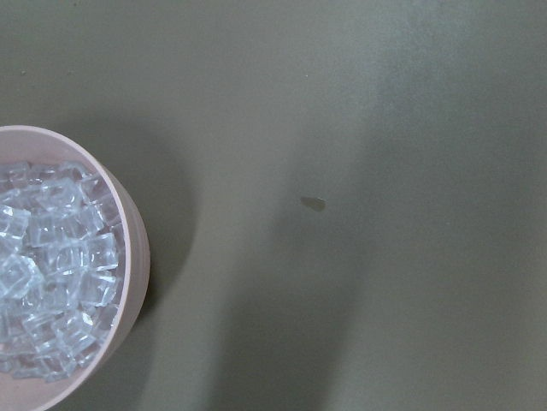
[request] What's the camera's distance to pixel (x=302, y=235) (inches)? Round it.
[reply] It's roughly 13in from the lens.
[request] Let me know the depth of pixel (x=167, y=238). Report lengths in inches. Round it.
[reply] That's 14in.
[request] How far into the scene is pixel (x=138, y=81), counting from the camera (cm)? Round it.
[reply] It's about 39cm away.
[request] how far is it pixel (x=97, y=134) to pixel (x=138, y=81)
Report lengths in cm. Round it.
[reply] Straight line: 7cm.
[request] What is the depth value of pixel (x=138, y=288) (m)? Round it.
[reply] Looks like 0.28m.
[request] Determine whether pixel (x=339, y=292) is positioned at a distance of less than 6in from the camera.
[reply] Nope.
